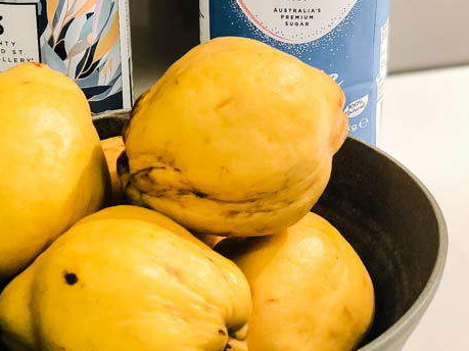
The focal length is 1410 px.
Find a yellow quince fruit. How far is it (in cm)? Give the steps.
Pixel: (130, 308)
Edges: (1, 294), (246, 320)
Size in the image = √((246 − 1)² + (320 − 294)²) = 246 px
Actual size ≈ 9.3 cm
Distance = focal length × actual size / size in the image = 1410 × 9.3 / 246 = 53.3 cm
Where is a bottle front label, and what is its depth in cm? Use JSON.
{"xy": [51, 26], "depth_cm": 70.3}
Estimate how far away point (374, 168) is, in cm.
63.3
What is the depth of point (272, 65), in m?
0.566
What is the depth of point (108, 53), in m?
0.729
